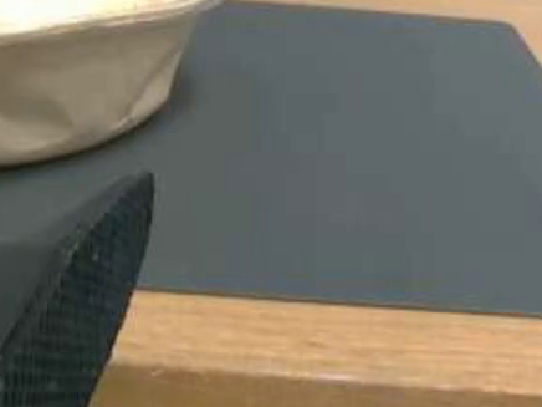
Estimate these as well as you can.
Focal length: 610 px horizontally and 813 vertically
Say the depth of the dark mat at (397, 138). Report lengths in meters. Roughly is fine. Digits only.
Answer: 0.36
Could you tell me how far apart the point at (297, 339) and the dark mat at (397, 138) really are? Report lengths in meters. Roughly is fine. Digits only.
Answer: 0.16
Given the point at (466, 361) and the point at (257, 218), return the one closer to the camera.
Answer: point at (466, 361)
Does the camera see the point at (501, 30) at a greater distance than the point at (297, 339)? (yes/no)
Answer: Yes
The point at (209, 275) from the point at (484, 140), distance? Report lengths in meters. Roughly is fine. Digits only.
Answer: 0.19
